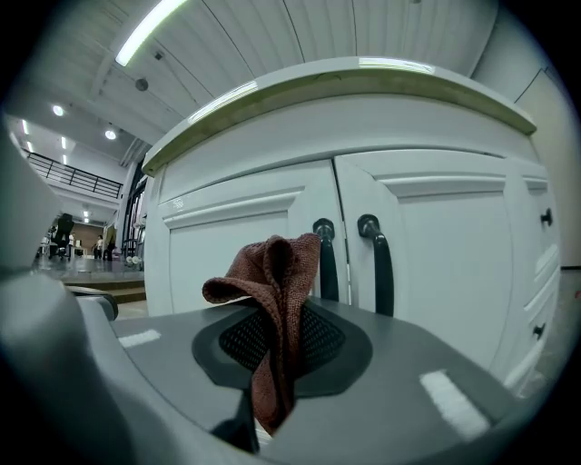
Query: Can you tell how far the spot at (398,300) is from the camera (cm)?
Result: That's 9.0 cm.
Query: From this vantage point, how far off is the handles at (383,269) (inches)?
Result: Approximately 3.1 in.
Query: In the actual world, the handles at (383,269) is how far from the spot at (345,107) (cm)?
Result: Approximately 17.6 cm.
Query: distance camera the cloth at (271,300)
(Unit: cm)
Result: That's 8.3 cm.
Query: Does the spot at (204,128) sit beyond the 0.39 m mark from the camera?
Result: no
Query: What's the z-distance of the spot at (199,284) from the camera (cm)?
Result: Depth: 15.0 cm.
